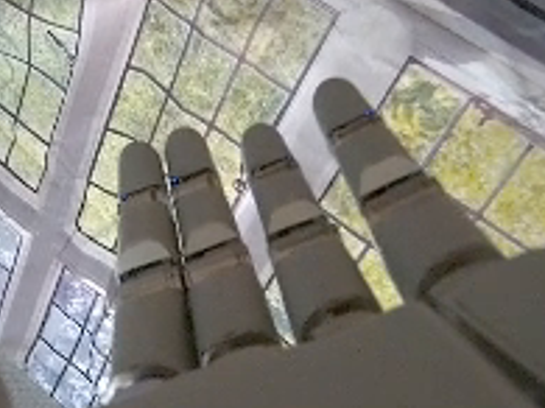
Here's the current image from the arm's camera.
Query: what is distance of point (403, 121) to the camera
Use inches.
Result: Point (403, 121) sits about 21.5 inches away.
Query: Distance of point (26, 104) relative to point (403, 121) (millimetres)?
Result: roughly 410 millimetres
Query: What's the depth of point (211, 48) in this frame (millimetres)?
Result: It's about 564 millimetres away.
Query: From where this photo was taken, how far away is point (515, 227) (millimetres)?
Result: Looks like 539 millimetres.
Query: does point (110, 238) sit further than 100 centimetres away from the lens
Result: No
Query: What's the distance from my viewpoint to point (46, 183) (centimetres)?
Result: About 70.5 centimetres from the camera.
